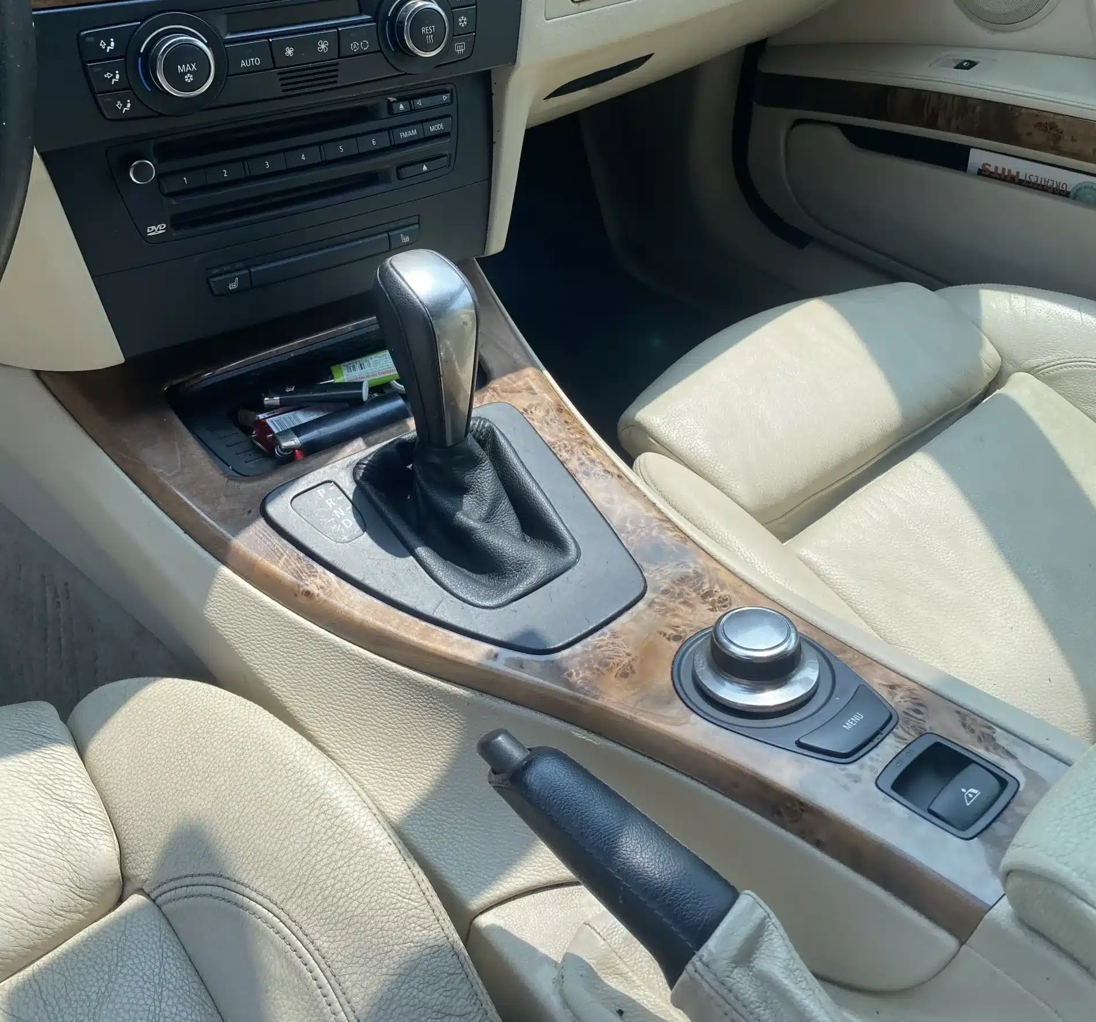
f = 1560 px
Quick check: width of the chrome control dial at <756, 662>, in cm? Return JSON. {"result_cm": 5.8}
How much distance lies between the black leather shift boot at <470, 515> and the black leather handbrake grip at <613, 849>, point to point, in cm? Return JSON. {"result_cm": 24.8}
For a 2 centimeters opening, is the black leather handbrake grip at <613, 849> narrow enough? Return JSON. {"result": false}
how wide would u say the black leather shift boot at <470, 515> is
Report lengths in cm. Return JSON. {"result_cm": 8.1}
Compare the depth of the green packet at <366, 370> and the black leather handbrake grip at <613, 849>; which is closer to the camera? Return JSON. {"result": "black leather handbrake grip"}
